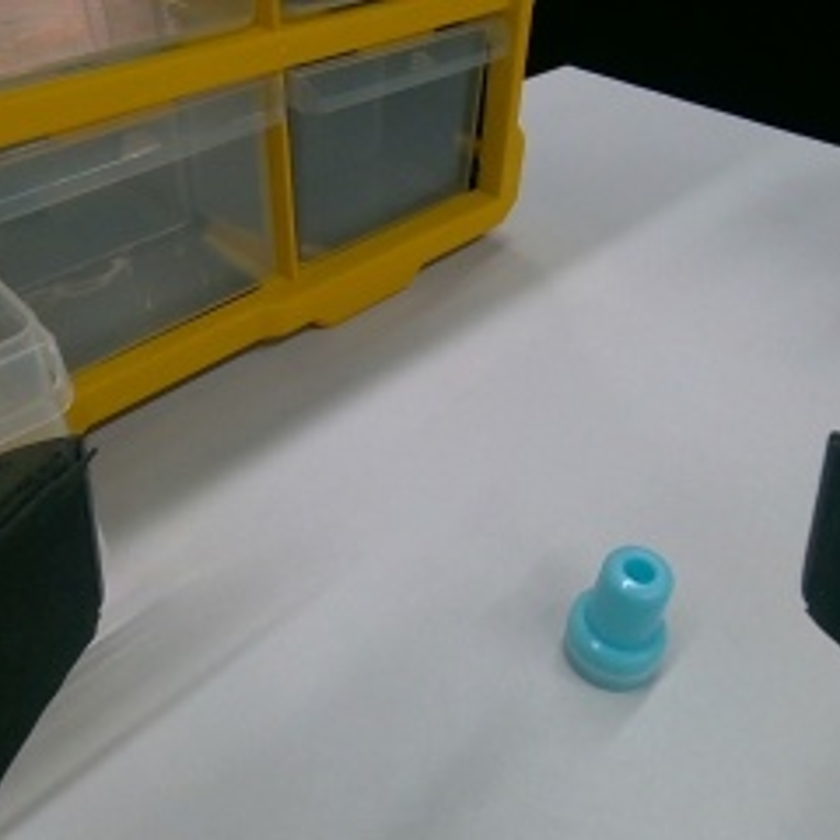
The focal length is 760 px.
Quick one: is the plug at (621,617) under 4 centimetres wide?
yes

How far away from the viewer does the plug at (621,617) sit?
approx. 7.5 inches

